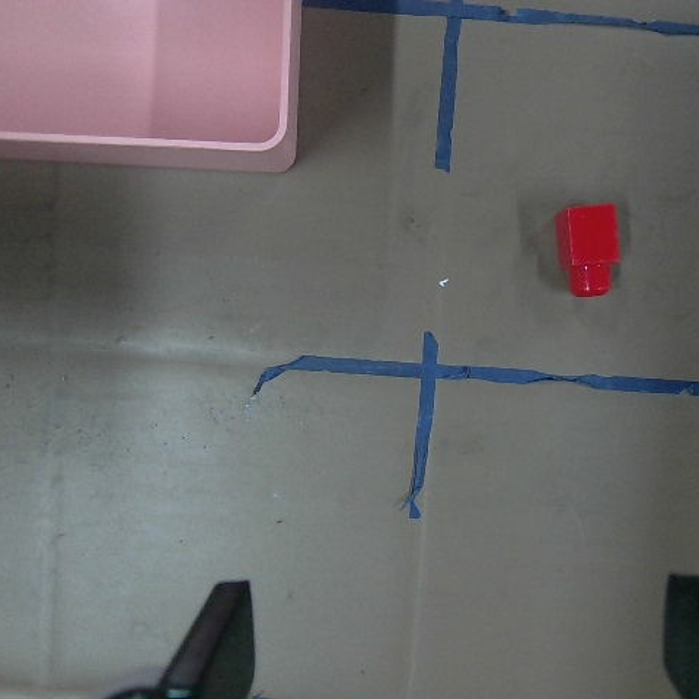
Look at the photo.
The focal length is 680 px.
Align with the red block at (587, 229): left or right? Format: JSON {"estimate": "right"}
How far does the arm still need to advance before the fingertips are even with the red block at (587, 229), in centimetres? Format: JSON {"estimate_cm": 27.7}
